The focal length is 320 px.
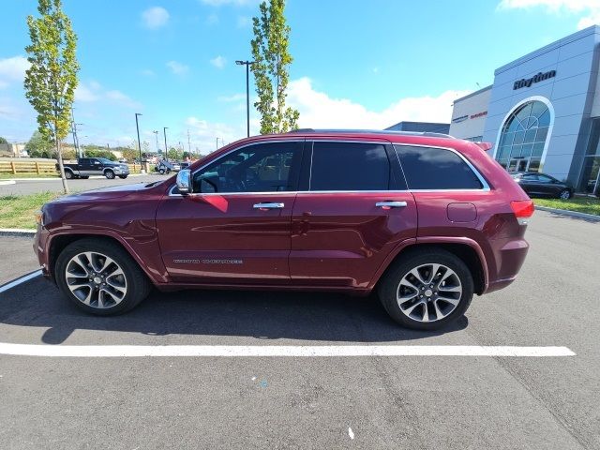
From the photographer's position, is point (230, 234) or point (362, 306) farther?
point (362, 306)

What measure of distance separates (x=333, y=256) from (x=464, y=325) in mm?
1641

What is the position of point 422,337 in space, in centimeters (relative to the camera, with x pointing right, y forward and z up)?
(119, 317, -109)

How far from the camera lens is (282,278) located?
3.19 m

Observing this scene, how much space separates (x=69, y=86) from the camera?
377 inches

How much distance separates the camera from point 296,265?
10.2 ft

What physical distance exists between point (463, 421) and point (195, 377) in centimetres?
194

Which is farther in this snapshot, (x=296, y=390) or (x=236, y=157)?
(x=236, y=157)

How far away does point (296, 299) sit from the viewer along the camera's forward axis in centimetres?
384

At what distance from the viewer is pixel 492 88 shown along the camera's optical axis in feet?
96.7

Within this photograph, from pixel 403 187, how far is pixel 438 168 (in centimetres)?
41

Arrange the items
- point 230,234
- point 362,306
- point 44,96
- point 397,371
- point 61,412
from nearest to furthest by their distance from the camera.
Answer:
1. point 61,412
2. point 397,371
3. point 230,234
4. point 362,306
5. point 44,96

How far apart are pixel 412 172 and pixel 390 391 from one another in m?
1.92

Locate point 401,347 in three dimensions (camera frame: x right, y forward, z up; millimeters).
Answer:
(930, 2967, -1119)

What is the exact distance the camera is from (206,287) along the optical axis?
11.0 feet

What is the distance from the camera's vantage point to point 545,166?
74.4ft

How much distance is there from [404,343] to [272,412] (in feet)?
4.71

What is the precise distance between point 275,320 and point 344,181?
1.59 m

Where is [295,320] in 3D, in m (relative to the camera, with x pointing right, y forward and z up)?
(-0.04, 3.39, -1.00)

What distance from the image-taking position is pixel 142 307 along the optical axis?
3.66 meters

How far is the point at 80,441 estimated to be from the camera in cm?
196

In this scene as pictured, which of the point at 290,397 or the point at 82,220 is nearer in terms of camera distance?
the point at 290,397

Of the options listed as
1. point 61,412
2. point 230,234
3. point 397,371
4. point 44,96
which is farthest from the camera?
point 44,96
